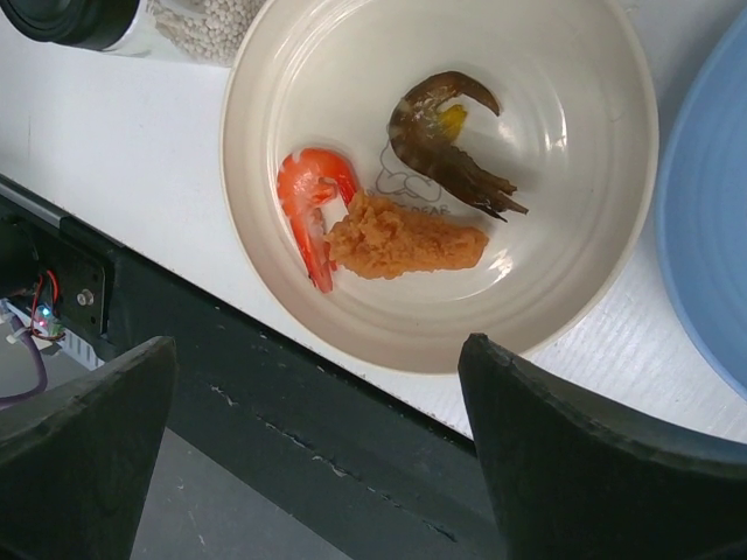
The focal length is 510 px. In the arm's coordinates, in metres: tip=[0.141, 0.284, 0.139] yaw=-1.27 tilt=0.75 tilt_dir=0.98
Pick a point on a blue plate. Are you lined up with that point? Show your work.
Blue plate: pixel (735, 191)
Where the gripper would land, going straight down: (427, 265)
Gap right in the picture ≈ 0.107 m
Gap up in the picture ≈ 0.039 m
Picture right, in the arm's axes = (cos(yaw), sin(yaw)) = (cos(-1.27), sin(-1.27)) = (0.296, -0.955)
Picture up, in the arm's axes = (-sin(yaw), cos(yaw)) = (0.955, 0.296)
Move = gap right × picture right + gap up × picture up = 0.107 × (0.296, -0.955) + 0.039 × (0.955, 0.296) = (0.069, -0.091) m
Goal = tip + move = (0.141, 0.284) + (0.069, -0.091) = (0.210, 0.193) m
Length of the move = √(0.069² + (-0.091)²) = 0.114 m
Lined up (within 0.02 m)? 0.114 ≥ 0.02, so no
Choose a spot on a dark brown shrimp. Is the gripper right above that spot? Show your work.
Dark brown shrimp: pixel (426, 152)
Where the gripper would land, going straight down: (427, 265)
Gap right in the picture ≈ -0.009 m
Gap up in the picture ≈ 0.050 m
Picture right, in the arm's axes = (cos(yaw), sin(yaw)) = (cos(-1.27), sin(-1.27)) = (0.296, -0.955)
Picture up, in the arm's axes = (-sin(yaw), cos(yaw)) = (0.955, 0.296)
Move = gap right × picture right + gap up × picture up = -0.009 × (0.296, -0.955) + 0.050 × (0.955, 0.296) = (0.045, 0.023) m
Goal = tip + move = (0.141, 0.284) + (0.045, 0.023) = (0.186, 0.307) m
Length of the move = √(0.045² + 0.023²) = 0.051 m
Lined up (within 0.02 m)? 0.051 ≥ 0.02, so no
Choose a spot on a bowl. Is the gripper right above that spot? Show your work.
Bowl: pixel (334, 57)
Where the gripper would land, going straight down: (427, 265)
Gap right in the picture ≈ -0.059 m
Gap up in the picture ≈ 0.092 m
Picture right, in the arm's axes = (cos(yaw), sin(yaw)) = (cos(-1.27), sin(-1.27)) = (0.296, -0.955)
Picture up, in the arm's axes = (-sin(yaw), cos(yaw)) = (0.955, 0.296)
Move = gap right × picture right + gap up × picture up = -0.059 × (0.296, -0.955) + 0.092 × (0.955, 0.296) = (0.070, 0.084) m
Goal = tip + move = (0.141, 0.284) + (0.070, 0.084) = (0.211, 0.368) m
Length of the move = √(0.070² + 0.084²) = 0.109 m
Lined up (within 0.02 m)? 0.109 ≥ 0.02, so no
